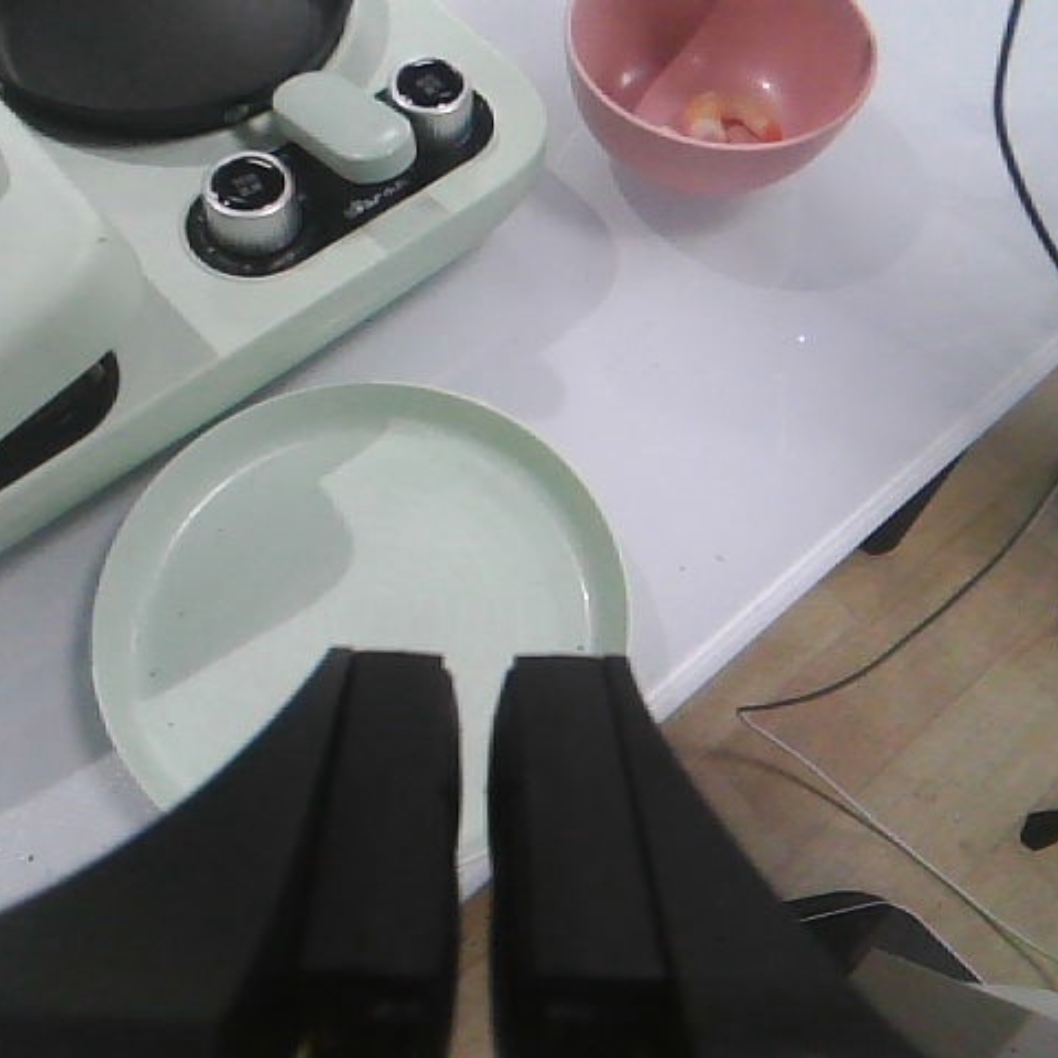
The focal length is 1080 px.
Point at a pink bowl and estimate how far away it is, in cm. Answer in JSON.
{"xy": [783, 60], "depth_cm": 50.7}
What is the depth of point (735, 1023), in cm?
6.6
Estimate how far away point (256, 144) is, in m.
0.421
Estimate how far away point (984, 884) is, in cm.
112.9
